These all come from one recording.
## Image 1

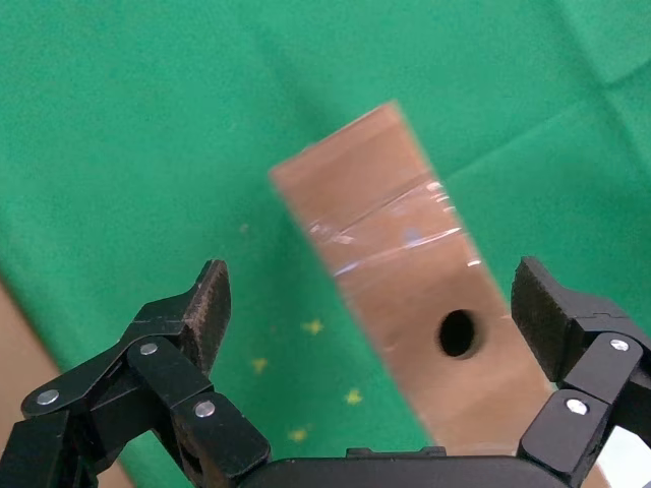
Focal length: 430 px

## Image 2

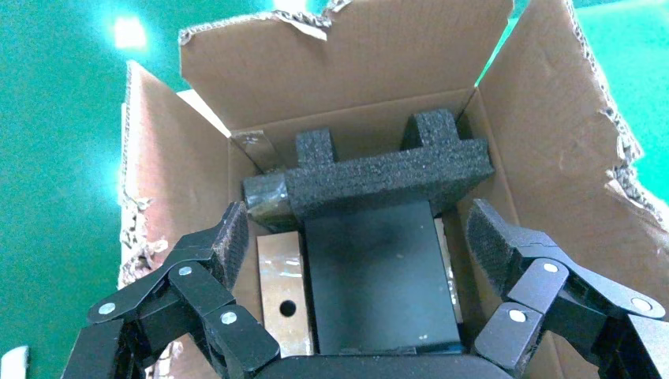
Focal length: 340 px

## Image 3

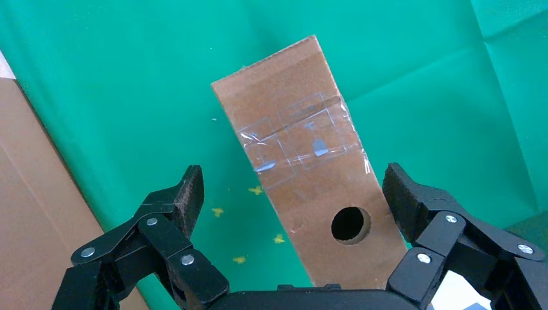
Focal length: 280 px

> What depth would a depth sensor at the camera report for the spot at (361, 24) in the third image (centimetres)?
24.8
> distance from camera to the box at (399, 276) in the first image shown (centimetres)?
17.6
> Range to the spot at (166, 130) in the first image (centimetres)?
25.7
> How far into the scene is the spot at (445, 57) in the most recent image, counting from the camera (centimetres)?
25.5
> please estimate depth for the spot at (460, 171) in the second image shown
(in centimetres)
25.6
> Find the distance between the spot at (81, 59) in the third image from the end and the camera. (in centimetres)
25.0
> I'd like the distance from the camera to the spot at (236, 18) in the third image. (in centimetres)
23.9
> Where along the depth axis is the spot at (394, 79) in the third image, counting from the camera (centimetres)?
25.9
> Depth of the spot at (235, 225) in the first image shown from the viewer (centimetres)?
26.6
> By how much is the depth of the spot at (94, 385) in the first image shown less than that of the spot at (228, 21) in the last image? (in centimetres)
14.1
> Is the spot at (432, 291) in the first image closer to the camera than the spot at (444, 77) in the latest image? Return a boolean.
True
